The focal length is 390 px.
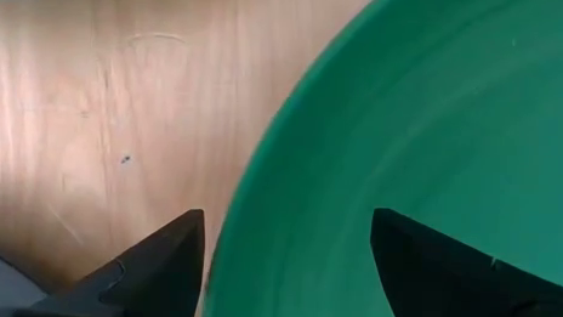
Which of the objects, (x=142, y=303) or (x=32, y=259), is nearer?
(x=142, y=303)

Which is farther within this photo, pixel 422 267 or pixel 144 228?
pixel 144 228

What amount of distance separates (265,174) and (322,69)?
0.115 ft

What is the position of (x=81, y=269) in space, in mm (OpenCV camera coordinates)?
(-73, 40, 137)

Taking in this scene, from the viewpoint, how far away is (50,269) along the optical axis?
13.7 centimetres

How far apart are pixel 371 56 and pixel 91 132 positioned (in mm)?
95

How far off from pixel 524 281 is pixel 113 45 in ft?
0.413

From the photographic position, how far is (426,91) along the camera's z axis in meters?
0.125

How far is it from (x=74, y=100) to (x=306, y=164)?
81 millimetres

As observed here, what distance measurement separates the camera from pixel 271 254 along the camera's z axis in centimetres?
12.6

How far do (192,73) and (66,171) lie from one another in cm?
5.7

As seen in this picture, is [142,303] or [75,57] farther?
[75,57]

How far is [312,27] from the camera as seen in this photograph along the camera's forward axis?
0.124m

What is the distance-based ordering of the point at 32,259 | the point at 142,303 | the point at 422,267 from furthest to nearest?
the point at 32,259 → the point at 422,267 → the point at 142,303

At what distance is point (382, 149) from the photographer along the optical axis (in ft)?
0.418

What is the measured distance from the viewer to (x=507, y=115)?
0.419 feet

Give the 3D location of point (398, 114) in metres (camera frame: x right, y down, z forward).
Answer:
(0.036, -0.014, 0.126)

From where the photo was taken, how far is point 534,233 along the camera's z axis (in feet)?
0.439

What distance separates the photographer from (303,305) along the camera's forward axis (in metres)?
0.134

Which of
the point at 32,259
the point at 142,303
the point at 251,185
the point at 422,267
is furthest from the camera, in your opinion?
the point at 32,259

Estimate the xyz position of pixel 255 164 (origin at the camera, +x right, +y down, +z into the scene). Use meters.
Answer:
(-0.008, 0.002, 0.117)

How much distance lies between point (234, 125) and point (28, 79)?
0.073 m

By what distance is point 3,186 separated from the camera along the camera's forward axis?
133mm
